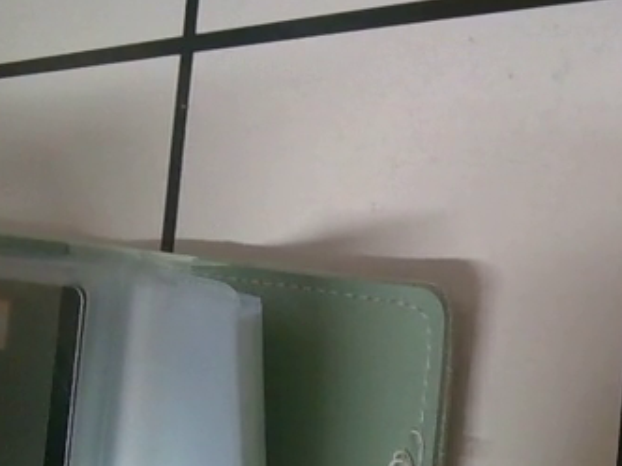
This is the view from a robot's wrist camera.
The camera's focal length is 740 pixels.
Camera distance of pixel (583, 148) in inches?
4.4
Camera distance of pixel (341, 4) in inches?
5.7
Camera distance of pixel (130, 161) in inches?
6.9
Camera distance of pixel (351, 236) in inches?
5.3
